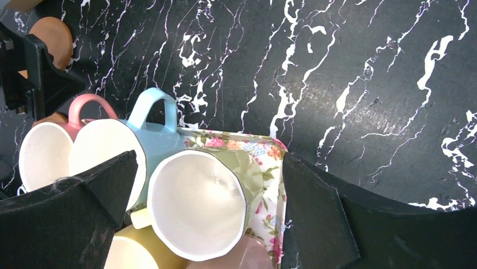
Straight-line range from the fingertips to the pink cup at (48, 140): 210 mm.
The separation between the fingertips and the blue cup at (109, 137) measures 116 mm.
